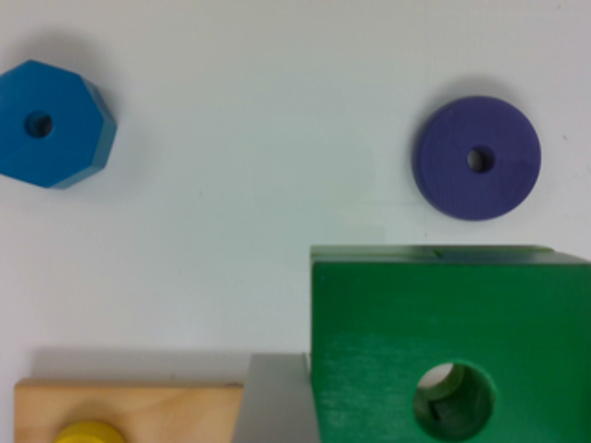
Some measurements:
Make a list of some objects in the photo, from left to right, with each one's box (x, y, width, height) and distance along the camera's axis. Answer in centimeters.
1. blue octagonal block: [0, 61, 116, 127], 33.3 cm
2. wooden board: [15, 380, 227, 63], 34.4 cm
3. purple round block: [412, 96, 129, 124], 36.1 cm

